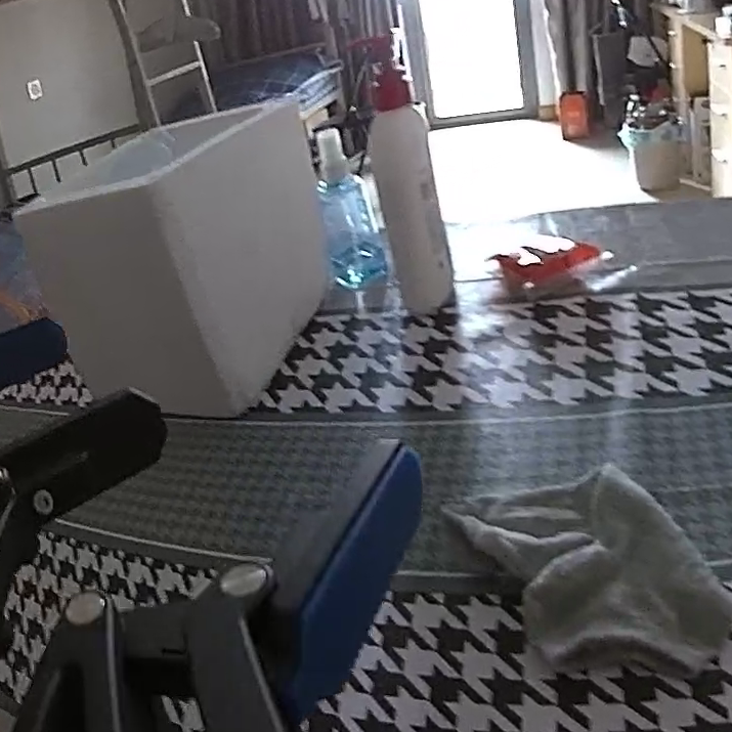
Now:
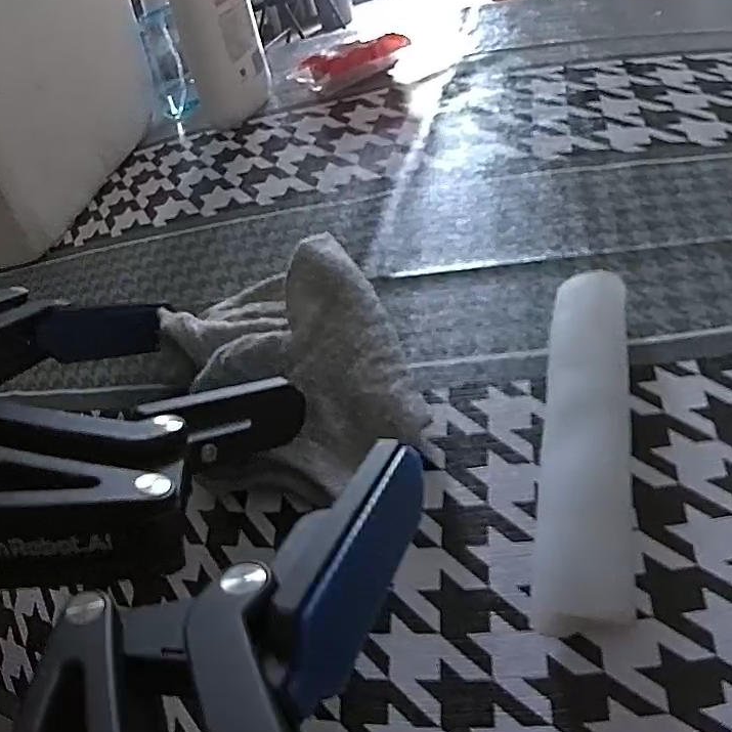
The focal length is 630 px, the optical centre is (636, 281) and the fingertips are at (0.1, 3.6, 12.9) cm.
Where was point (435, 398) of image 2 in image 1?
[729, 589]
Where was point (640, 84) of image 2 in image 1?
out of view
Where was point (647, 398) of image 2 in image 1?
out of view
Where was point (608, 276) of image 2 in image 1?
out of view
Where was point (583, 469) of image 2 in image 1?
out of view
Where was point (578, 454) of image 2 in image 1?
out of view
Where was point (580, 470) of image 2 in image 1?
out of view
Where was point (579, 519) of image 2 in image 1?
out of view
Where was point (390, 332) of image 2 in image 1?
[690, 543]
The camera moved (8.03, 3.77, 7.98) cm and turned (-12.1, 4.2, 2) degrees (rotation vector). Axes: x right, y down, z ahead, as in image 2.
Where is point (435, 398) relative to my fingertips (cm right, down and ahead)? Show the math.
Same point in image 1: (729, 589)
Lens distortion: too large to triangulate
Depth by eye ≈ 17.3 cm
Right of the camera ≈ -5.8 cm
Down from the camera ≈ 3.4 cm
From the fingertips = (right, down, depth) − fingertips = (-5.8, 3.4, 17.3) − (0.1, 3.6, 12.9) = (-5.9, -0.2, 4.4) cm
Between the fingers? no
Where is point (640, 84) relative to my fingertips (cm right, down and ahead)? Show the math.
Same point in image 1: out of view, so can't triangulate
Depth by eye ≈ 33.0 cm
Right of the camera ≈ 0.2 cm
Down from the camera ≈ -10.7 cm
From the fingertips = (right, down, depth) − fingertips = (0.2, -10.7, 33.0) − (0.1, 3.6, 12.9) = (0.1, -14.3, 20.1) cm
Between the fingers? no
